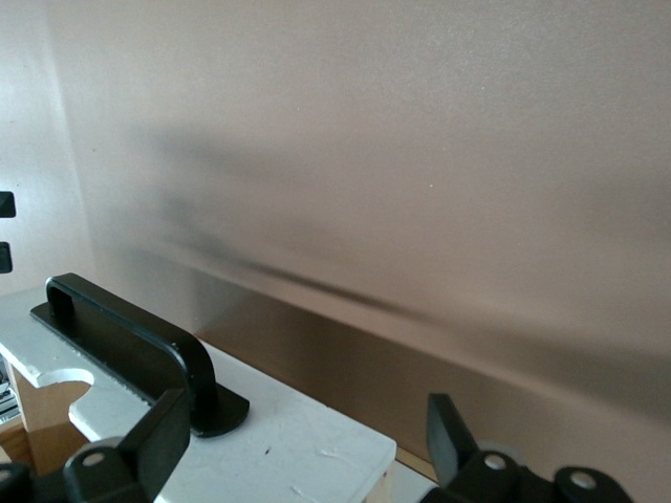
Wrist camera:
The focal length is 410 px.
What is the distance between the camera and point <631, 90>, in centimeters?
17.9 centimeters

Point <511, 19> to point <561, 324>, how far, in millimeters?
162 millimeters

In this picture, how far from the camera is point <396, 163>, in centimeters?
25.7 centimeters

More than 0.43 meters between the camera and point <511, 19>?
nope

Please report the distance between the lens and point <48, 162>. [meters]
0.595 meters

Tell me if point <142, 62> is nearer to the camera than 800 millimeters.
yep

